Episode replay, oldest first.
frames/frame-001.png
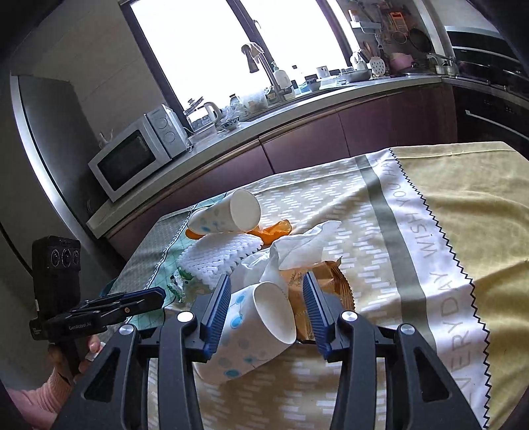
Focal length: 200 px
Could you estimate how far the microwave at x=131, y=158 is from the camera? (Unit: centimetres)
71.9 cm
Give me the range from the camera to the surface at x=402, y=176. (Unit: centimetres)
25.8 cm
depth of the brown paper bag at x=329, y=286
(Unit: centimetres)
16.8 cm
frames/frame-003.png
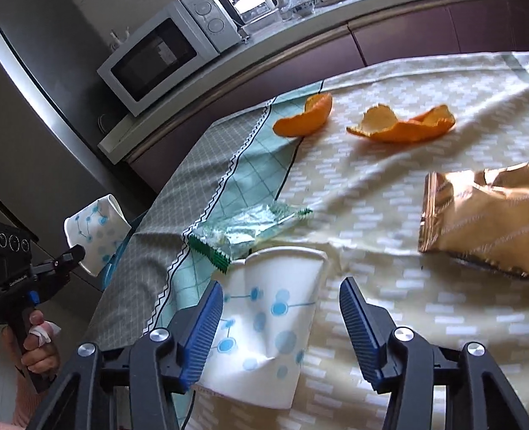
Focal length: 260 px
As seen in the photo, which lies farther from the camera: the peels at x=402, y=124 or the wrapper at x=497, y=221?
the peels
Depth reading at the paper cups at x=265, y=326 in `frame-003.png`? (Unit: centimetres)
14.3 cm
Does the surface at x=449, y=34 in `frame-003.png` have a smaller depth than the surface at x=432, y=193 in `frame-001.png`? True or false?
false
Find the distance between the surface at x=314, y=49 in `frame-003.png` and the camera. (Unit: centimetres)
54.0 cm
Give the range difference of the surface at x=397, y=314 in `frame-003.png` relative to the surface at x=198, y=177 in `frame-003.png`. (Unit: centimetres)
-24.5 cm
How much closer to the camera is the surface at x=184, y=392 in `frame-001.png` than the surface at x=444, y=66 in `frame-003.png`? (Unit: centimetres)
18.9 cm
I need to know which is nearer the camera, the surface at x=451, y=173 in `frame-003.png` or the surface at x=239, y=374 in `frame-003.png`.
the surface at x=239, y=374 in `frame-003.png`
